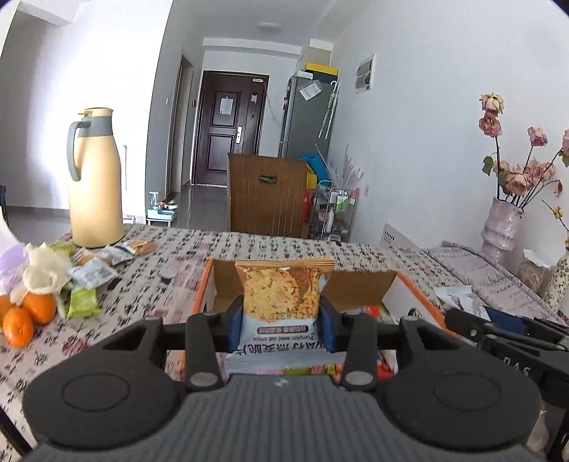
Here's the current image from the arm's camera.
the spot at (180, 34) observed depth - 2.39 meters
camera range to the spot at (63, 246) - 0.40 meters
d_depth(the spot at (111, 152), the spot at (372, 338)) - 0.40 meters
camera depth of the spot at (263, 117) - 4.41 meters
